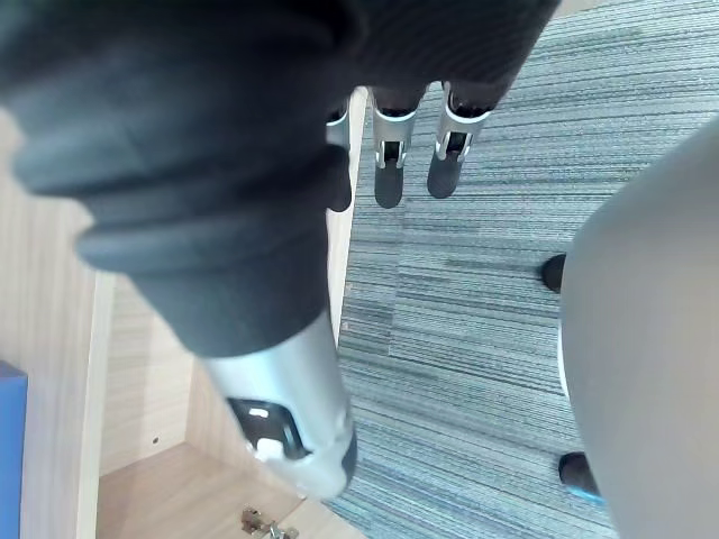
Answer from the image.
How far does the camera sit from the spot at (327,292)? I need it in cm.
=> 6.7 cm
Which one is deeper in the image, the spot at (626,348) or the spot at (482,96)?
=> the spot at (482,96)
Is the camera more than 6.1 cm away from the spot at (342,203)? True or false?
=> true
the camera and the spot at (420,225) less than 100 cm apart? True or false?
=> true
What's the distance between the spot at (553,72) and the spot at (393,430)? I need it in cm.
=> 68.4 cm
